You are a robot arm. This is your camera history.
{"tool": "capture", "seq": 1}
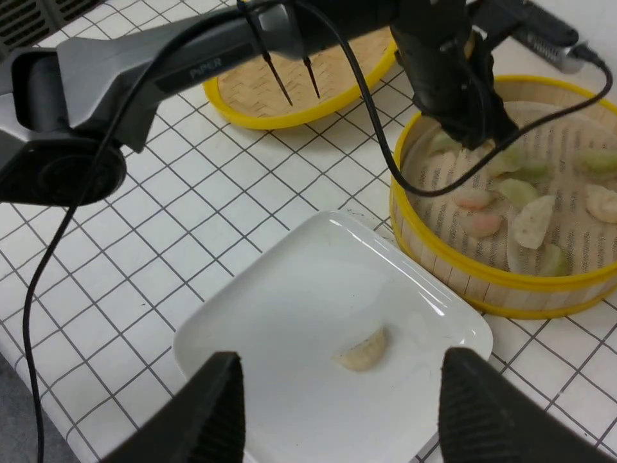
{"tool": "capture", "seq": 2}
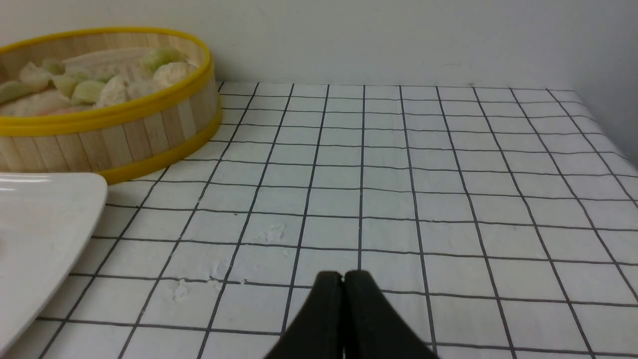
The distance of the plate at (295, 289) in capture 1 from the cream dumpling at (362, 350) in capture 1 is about 4 in.
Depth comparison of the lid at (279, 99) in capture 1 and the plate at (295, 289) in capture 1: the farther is the lid.
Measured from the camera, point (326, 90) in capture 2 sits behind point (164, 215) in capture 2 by 8 in.
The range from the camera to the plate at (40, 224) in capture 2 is 15 in.
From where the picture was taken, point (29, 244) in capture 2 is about 14 in away.
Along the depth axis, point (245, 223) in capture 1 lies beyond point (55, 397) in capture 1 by 4 in.
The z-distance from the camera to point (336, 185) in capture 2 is 17 in.
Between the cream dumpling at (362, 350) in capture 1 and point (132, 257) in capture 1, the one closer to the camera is the cream dumpling at (362, 350) in capture 1.
